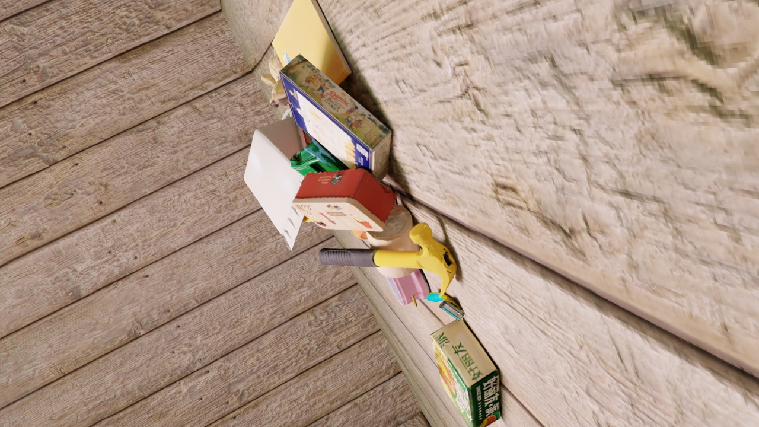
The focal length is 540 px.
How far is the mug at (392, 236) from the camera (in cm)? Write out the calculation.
Edges: (396, 203), (396, 278)
Actual span ≈ 12.8 cm
Apparent span = 278 - 203 = 75 px
Distance = focal length · actual span / apparent span = 540 · 12.8 / 75 = 92.2 cm
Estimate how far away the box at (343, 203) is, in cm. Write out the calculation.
Edges: (293, 199), (395, 203)
Actual span ≈ 16.5 cm
Apparent span = √((395 - 293)² + (203 - 199)²) = 102 px
Distance = focal length · actual span / apparent span = 540 · 16.5 / 102 = 87.4 cm
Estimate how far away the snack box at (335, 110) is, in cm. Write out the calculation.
Edges: (280, 72), (388, 164)
Actual span ≈ 21.7 cm
Apparent span = √((388 - 280)² + (164 - 72)²) = 142 px
Distance = focal length · actual span / apparent span = 540 · 21.7 / 142 = 82.5 cm
